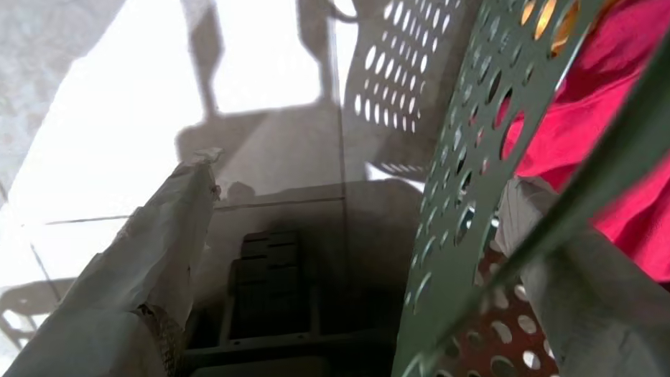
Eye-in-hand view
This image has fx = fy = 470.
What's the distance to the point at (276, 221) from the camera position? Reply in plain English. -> The point at (276, 221) lies at roughly 53.1 cm from the camera.
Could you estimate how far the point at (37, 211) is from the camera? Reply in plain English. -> The point at (37, 211) sits 48.0 cm from the camera.
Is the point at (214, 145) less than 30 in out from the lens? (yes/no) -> yes
